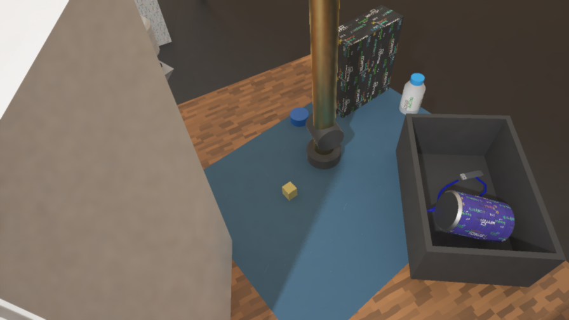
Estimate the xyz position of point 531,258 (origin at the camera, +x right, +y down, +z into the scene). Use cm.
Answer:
(37.2, 14.9, 54.7)

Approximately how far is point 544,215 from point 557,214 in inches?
42.52

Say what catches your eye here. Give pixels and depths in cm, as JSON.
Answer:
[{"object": "plug", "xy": [471, 174], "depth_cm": 77.2}, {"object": "can", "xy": [474, 216], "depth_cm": 60.7}, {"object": "block", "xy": [289, 190], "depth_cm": 75.8}, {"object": "box", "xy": [366, 58], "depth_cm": 81.0}]

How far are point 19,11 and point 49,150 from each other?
0.10m

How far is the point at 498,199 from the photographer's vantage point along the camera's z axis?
2.419 ft

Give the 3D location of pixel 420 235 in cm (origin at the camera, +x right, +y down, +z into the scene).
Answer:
(22.5, 12.6, 60.4)

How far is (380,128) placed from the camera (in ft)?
2.90

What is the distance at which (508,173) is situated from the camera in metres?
0.70

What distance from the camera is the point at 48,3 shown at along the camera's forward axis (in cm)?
22.5

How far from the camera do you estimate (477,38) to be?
84.94 inches

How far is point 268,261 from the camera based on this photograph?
69.5 cm

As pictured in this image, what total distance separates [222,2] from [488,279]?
8.267 ft

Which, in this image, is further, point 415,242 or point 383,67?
point 383,67

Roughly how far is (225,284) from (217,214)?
123 millimetres

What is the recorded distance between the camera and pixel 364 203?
2.488 feet

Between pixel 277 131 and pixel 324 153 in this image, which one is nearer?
pixel 324 153

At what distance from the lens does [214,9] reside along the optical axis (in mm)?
2556

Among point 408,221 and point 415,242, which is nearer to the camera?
point 415,242
